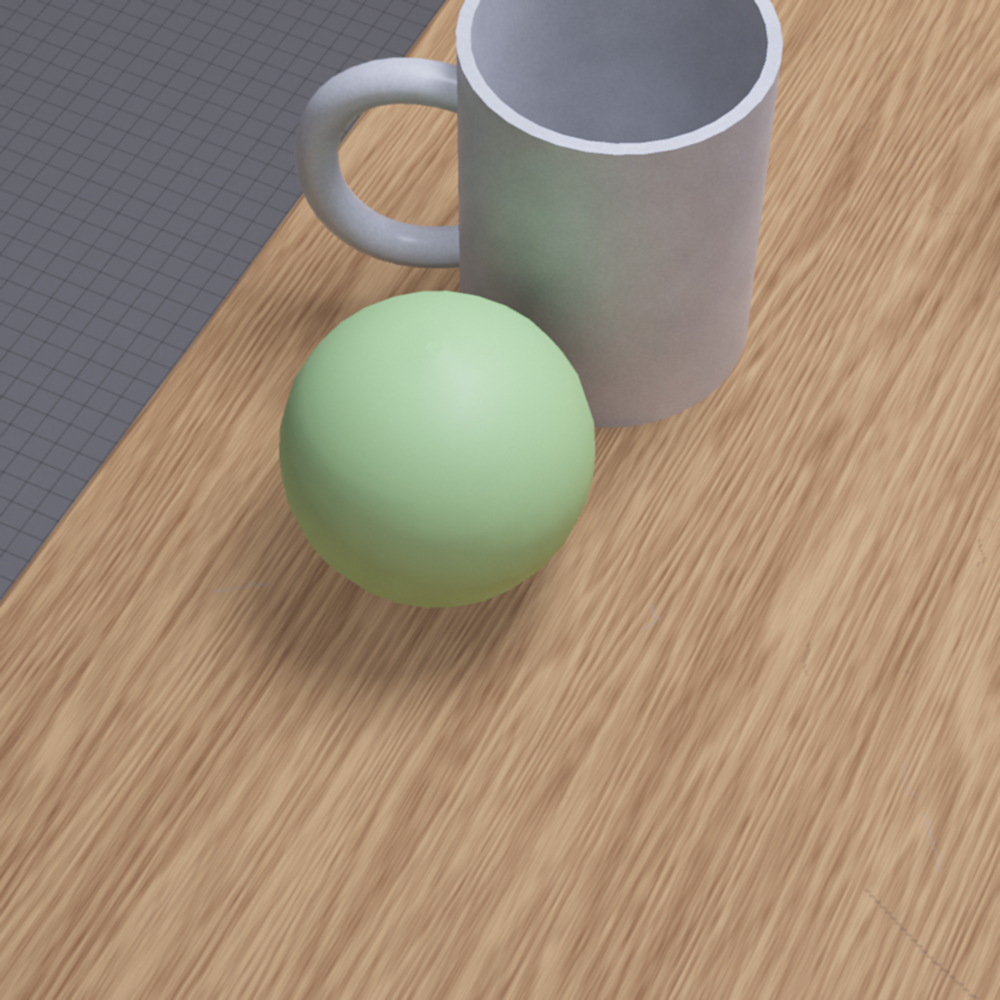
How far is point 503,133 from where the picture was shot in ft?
1.759

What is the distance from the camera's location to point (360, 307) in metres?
0.620

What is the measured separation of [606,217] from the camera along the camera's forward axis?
54.2 centimetres

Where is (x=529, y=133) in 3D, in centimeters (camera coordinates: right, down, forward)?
(0.6, -7.5, 53.0)

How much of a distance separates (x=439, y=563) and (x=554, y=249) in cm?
7.5

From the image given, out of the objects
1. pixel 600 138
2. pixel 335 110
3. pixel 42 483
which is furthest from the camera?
pixel 42 483

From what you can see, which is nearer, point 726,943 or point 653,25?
point 726,943

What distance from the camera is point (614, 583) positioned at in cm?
57.2

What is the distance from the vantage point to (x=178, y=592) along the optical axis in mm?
570

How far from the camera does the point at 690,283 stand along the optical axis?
0.565 metres

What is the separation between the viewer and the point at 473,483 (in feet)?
1.706

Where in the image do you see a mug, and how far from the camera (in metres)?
[579, 210], 0.541 metres

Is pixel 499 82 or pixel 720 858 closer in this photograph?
pixel 720 858

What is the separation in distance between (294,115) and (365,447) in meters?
1.378

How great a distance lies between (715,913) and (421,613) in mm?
95

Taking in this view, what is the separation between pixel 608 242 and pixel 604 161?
0.024 m

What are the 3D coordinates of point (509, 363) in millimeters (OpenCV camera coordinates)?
(2, -28, 527)

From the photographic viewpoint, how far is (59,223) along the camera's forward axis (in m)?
1.804
